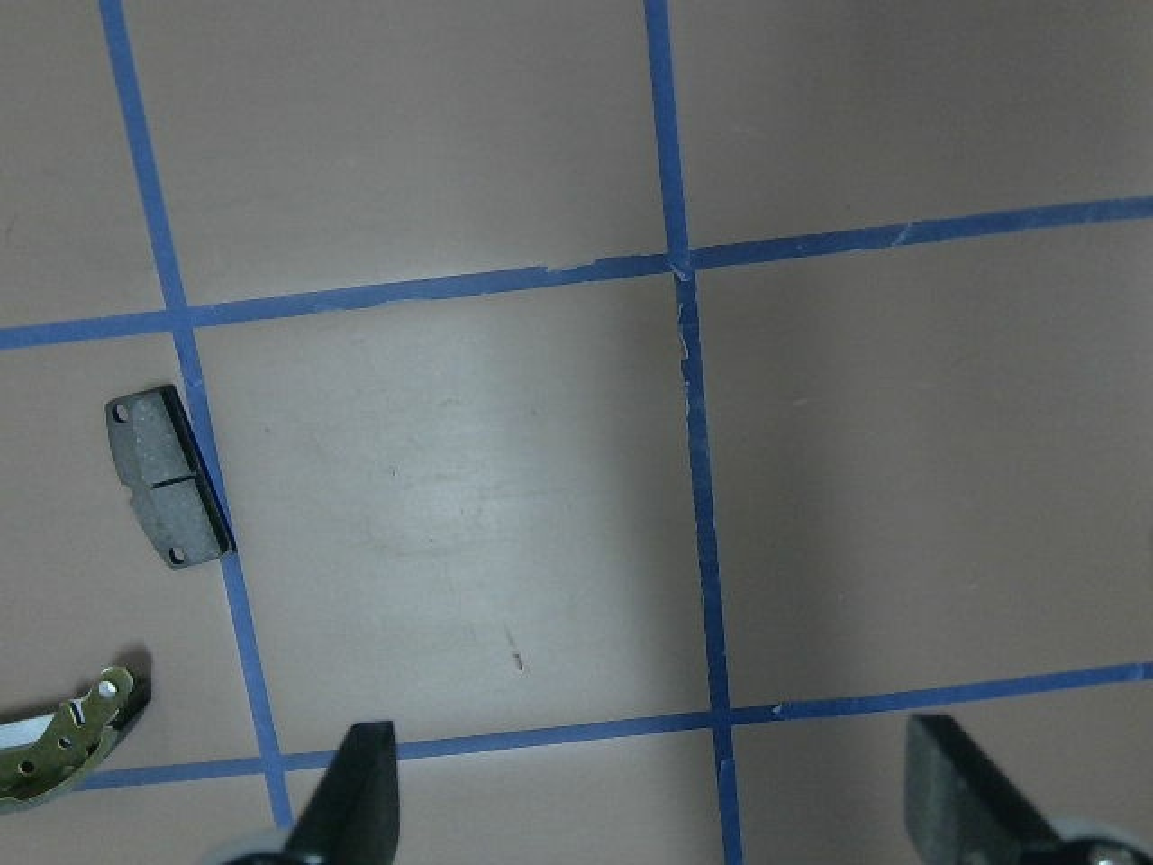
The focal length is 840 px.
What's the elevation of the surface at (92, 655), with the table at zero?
0.0 centimetres
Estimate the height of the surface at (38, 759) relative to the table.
2.3 centimetres
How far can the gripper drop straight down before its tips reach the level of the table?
25.6 centimetres
